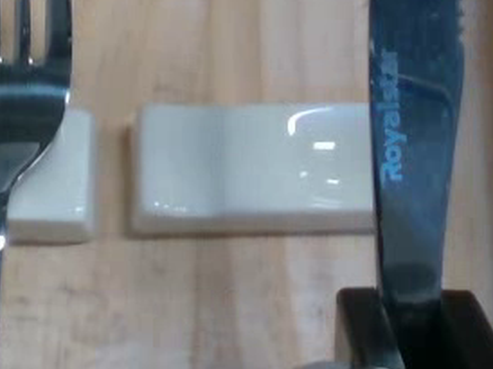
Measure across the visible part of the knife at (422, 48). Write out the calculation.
Physical size ≈ 1.5 cm
Endpoints: (371, 48), (463, 48)
Apparent size = 463 - 371 = 92 px
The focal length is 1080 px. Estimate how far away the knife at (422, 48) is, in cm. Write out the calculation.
Distance from the camera = focal length · physical size / apparent size = 1080 · 1.5 / 92 = 17.6 cm
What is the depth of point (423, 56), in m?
0.184
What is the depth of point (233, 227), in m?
0.288
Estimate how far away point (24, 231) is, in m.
0.280
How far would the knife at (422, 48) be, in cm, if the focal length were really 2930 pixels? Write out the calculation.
Distance from the camera = focal length · physical size / apparent size = 2930 · 1.5 / 92 = 47.8 cm
